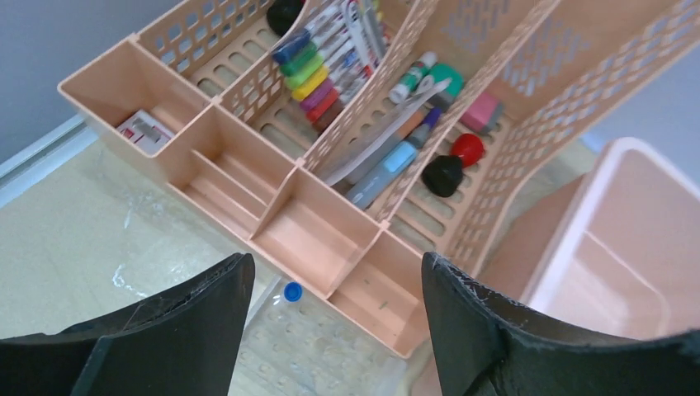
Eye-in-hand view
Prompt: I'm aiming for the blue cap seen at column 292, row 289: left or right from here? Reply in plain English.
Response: From the hand's current position, the blue cap seen at column 292, row 289 is to the left.

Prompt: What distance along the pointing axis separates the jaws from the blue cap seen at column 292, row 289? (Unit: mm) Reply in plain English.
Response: Looking down the gripper's axis, the fingertips are behind the blue cap seen at column 292, row 289 by 38 mm.

